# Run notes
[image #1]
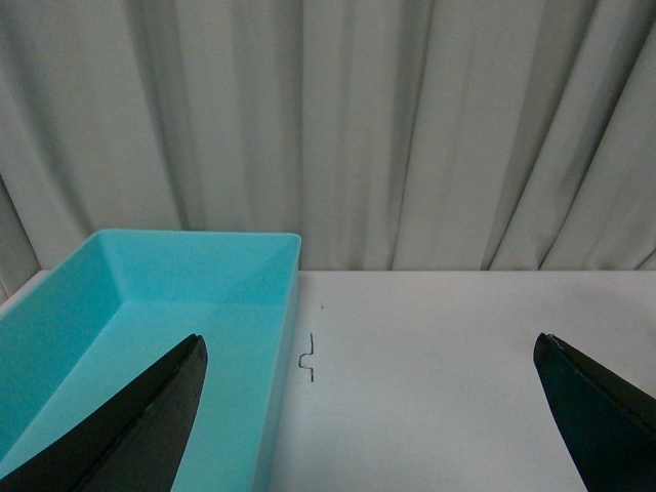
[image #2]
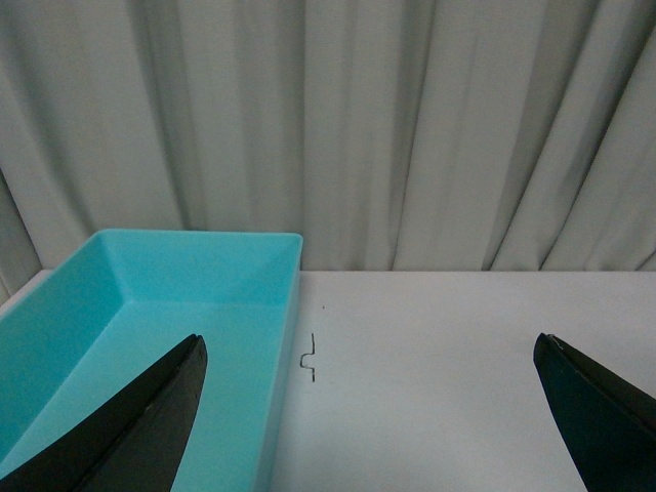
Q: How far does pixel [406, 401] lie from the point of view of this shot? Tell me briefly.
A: Approximately 40.1 centimetres.
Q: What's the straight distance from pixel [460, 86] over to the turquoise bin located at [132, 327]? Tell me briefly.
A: Looks like 46.0 centimetres.
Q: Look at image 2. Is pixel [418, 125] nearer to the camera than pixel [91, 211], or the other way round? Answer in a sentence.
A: Pretty sure it's pixel [418, 125].
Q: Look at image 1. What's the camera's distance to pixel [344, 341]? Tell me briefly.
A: 47.1 centimetres.
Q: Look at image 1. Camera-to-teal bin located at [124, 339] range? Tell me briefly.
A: Looks like 46.6 centimetres.
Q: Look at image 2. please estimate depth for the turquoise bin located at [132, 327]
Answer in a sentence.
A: Its depth is about 48.2 centimetres.
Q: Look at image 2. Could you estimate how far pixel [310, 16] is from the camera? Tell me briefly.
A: 39.3 centimetres from the camera.
